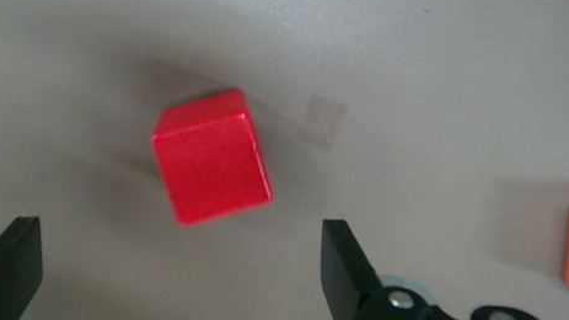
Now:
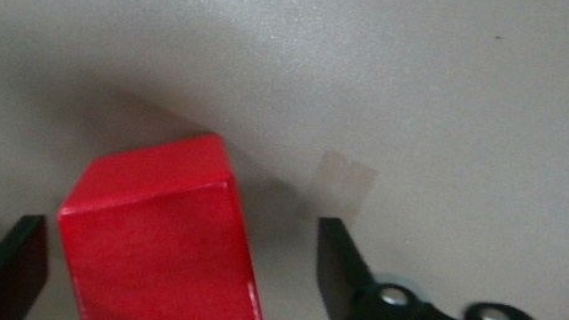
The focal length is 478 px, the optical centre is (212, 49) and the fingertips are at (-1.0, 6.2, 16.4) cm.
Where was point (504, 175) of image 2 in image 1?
[436, 104]
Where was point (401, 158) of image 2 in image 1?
[364, 96]
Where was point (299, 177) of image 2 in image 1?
[295, 113]
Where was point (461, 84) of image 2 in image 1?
[403, 44]
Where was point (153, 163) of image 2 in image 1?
[199, 105]
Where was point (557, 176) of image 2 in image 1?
[474, 103]
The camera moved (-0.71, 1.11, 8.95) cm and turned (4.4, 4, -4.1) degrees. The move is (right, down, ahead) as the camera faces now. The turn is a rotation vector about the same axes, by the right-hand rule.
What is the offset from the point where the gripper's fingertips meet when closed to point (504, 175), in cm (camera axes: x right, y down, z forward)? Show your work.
Same point in image 1: (436, 104)
Lens distortion: small
With the camera's turn undone = (436, 104) rotated by (-4.4, -4, 4.1) degrees = (393, 154)
Shift in x = 393 - 504 = -111 px
Pixels from centre = 393 - 212 = 181 px
Depth = (focal length * move right - pixels from centre * move ahead) / shift = (478 * (-0.71) - 181 * 8.95) / (-111) = (-339.38 - 1619.95) / (-111) = -1959.33 / (-111) = 17.7 cm
Right of the camera = (x - centre x) * depth / focal length = (504 - 212) * 17.7 / 478 = 10.8 cm
Down from the camera = (y - centre y) * depth / focal length = (175 - 49) * 17.7 / 478 = 4.7 cm
Offset = (right, down, depth) - fingertips = (10.8, 4.7, 17.7) - (-1.0, 6.2, 16.4) = (11.8, -1.5, 1.3) cm
Between the fingers? no
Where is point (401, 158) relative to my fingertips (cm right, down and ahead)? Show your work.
Same point in image 1: (364, 96)
Lens distortion: small
With the camera's turn undone = (364, 96) rotated by (-4.4, -4, 4.1) degrees = (325, 142)
Shift in x = 325 - 401 = -76 px
Pixels from centre = 325 - 212 = 113 px
Depth = (focal length * move right - pixels from centre * move ahead) / shift = (478 * (-0.71) - 113 * 8.95) / (-76) = (-339.38 - 1011.35) / (-76) = -1350.73 / (-76) = 17.8 cm
Right of the camera = (x - centre x) * depth / focal length = (401 - 212) * 17.8 / 478 = 7.0 cm
Down from the camera = (y - centre y) * depth / focal length = (158 - 49) * 17.8 / 478 = 4.1 cm
Offset = (right, down, depth) - fingertips = (7.0, 4.1, 17.8) - (-1.0, 6.2, 16.4) = (8.0, -2.1, 1.4) cm
Between the fingers? no
